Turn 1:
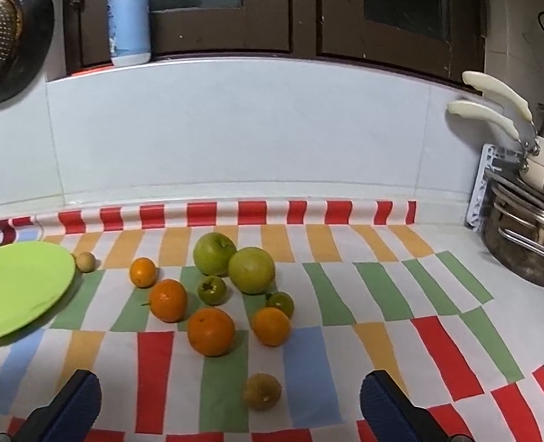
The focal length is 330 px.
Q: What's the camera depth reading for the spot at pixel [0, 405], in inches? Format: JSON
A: {"estimate_in": 7.0}
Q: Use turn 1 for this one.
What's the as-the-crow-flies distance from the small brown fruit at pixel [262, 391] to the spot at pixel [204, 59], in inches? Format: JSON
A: {"estimate_in": 16.9}
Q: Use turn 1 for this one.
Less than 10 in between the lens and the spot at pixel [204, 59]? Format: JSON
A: {"estimate": false}
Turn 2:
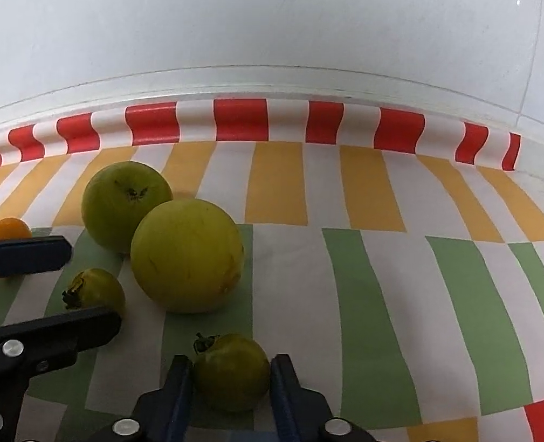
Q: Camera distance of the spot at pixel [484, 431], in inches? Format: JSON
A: {"estimate_in": 4.0}
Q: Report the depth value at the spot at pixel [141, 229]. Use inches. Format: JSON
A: {"estimate_in": 5.2}
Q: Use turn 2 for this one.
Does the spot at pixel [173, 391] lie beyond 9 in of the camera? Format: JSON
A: {"estimate": false}
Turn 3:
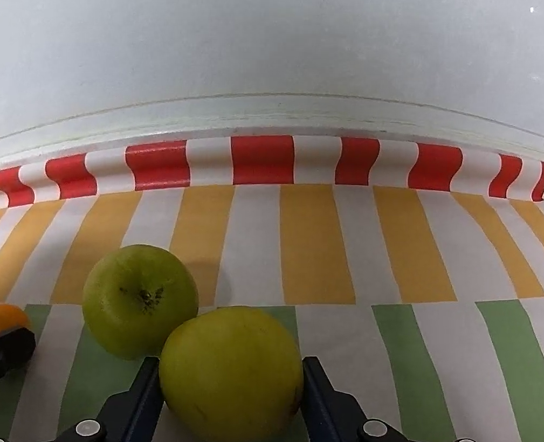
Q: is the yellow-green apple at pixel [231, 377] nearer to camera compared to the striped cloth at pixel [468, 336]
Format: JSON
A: {"estimate": true}
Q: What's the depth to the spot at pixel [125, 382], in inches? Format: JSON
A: {"estimate_in": 4.9}
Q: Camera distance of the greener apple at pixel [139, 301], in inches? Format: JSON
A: {"estimate_in": 4.5}
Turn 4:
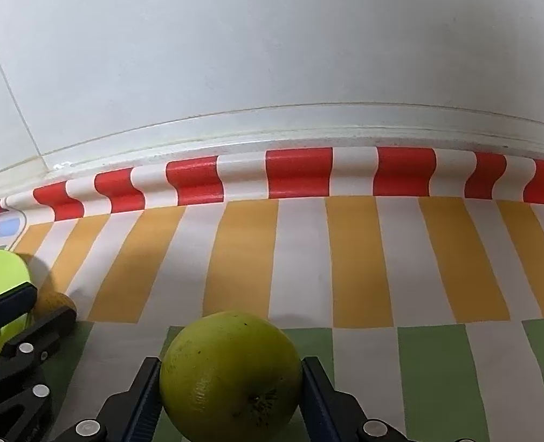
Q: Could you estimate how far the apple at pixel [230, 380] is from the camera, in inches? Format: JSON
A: {"estimate_in": 3.4}
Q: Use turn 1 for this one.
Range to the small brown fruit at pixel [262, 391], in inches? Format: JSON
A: {"estimate_in": 8.5}
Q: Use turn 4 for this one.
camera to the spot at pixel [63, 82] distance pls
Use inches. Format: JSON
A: {"estimate_in": 8.3}
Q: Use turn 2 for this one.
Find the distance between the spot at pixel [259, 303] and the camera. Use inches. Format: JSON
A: {"estimate_in": 6.0}
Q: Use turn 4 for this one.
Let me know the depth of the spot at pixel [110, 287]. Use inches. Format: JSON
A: {"estimate_in": 7.6}
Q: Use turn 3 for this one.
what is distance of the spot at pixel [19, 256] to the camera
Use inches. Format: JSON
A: {"estimate_in": 7.3}
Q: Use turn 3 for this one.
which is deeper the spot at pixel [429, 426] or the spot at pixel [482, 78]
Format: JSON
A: {"estimate": "spot at pixel [482, 78]"}
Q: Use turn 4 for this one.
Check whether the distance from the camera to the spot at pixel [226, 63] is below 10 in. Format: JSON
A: {"estimate": true}
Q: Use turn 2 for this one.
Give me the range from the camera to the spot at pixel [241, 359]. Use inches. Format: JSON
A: {"estimate_in": 4.1}
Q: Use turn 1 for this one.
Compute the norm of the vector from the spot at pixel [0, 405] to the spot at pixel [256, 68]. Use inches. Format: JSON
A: {"estimate_in": 19.6}
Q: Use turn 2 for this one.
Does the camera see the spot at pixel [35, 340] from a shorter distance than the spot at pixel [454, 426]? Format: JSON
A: {"estimate": true}
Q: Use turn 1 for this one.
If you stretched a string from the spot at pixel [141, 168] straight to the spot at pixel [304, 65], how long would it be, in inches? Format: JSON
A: {"estimate_in": 11.3}
